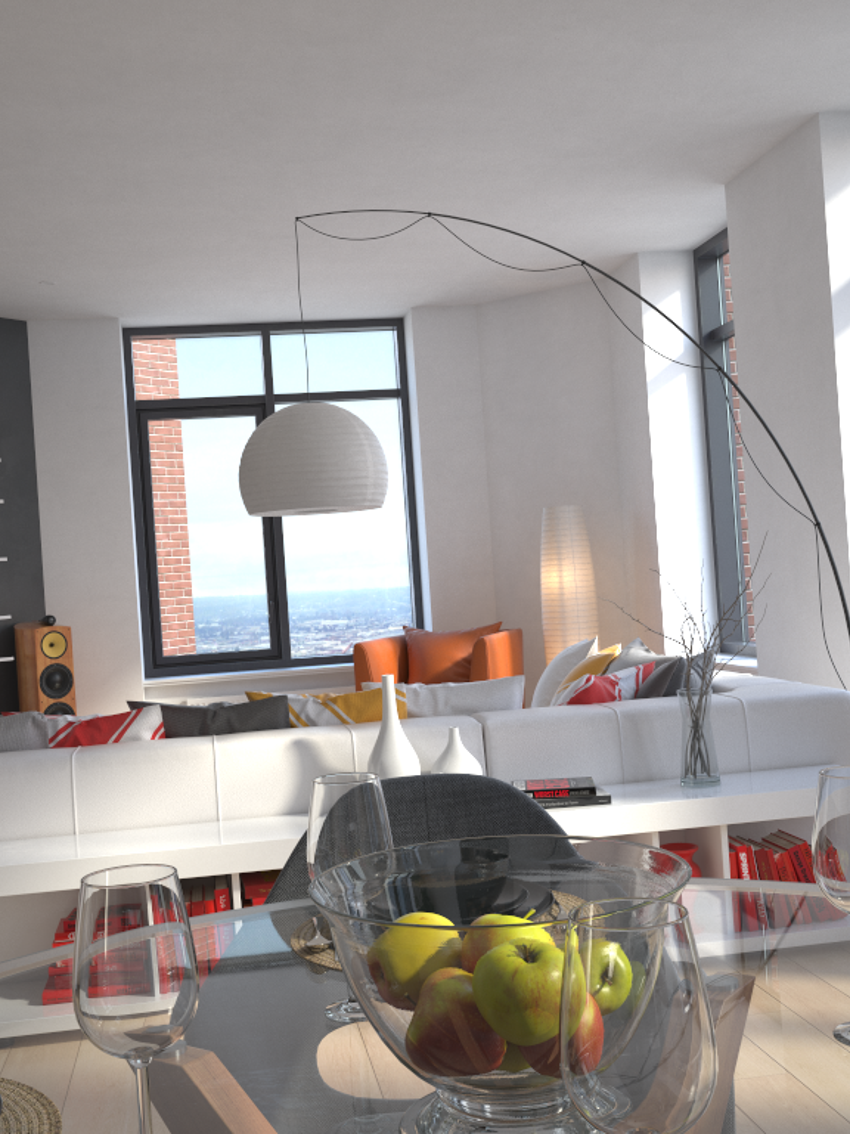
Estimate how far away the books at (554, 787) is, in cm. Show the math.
Edge pixels: (514, 786), (593, 781)
True span ≈ 23.1 cm
Span in pixels = √((593 − 514)² + (786 − 781)²) = 79 px
Focal length ≈ 1310 px
Depth = focal length × true span / span in pixels = 1310 × 23.1 / 79 = 383.1 cm
